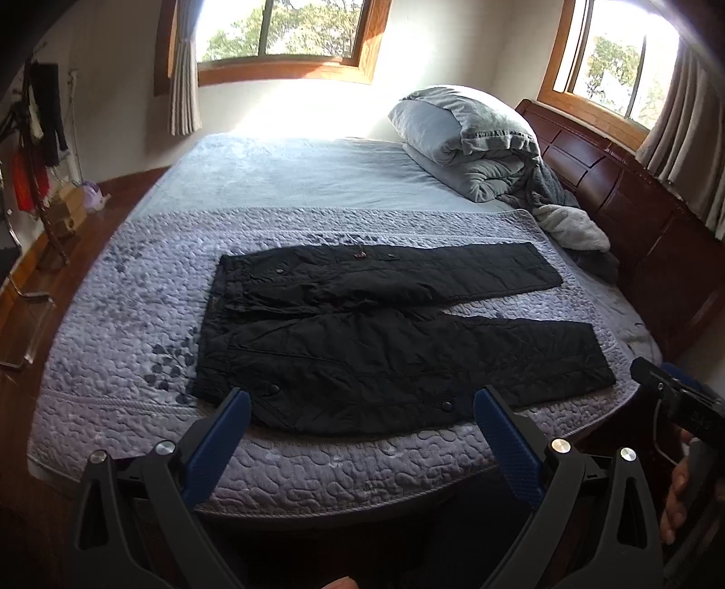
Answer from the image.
I'm trying to tell which is farther from the camera, the spot at pixel <207, 401> or the spot at pixel <163, 208>.
1. the spot at pixel <163, 208>
2. the spot at pixel <207, 401>
1
What's the depth of the spot at pixel <487, 171> in this frame?
1. 19.7 inches
2. 56.9 inches
3. 28.0 inches
4. 39.9 inches
4
Which is the closer of the two, the spot at pixel <447, 231> or the spot at pixel <451, 129>?
1. the spot at pixel <451, 129>
2. the spot at pixel <447, 231>
2
From the camera, how far is the spot at pixel <493, 214>?
1. 37.8 inches
2. 281.8 inches
3. 144.2 inches
4. 73.8 inches
1
Please tell me the depth of the spot at pixel <549, 297> as seen from the camera.
1. 48.8 inches
2. 26.4 inches
2
